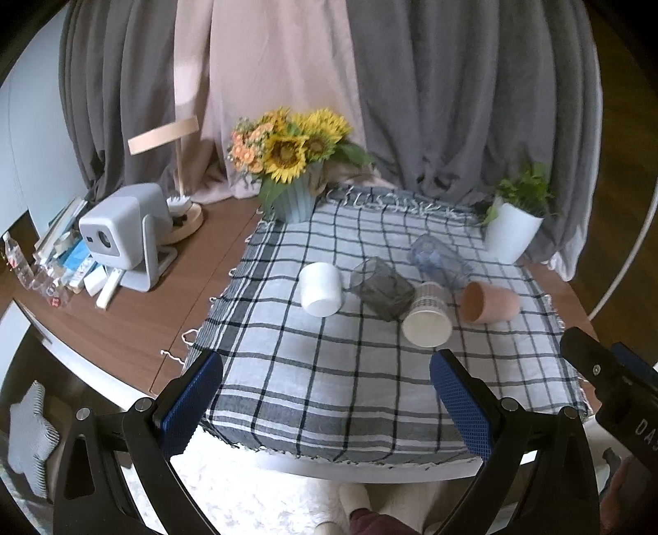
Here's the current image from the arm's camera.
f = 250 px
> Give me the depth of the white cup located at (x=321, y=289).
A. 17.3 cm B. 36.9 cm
B. 36.9 cm
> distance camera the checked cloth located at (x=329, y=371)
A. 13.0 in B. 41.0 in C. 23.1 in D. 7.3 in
A. 13.0 in
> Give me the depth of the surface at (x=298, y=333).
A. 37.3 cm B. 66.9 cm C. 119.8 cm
A. 37.3 cm
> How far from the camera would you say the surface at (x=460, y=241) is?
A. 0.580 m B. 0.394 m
A. 0.580 m
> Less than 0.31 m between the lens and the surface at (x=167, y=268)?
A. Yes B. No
B. No
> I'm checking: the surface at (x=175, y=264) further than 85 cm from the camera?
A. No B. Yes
A. No
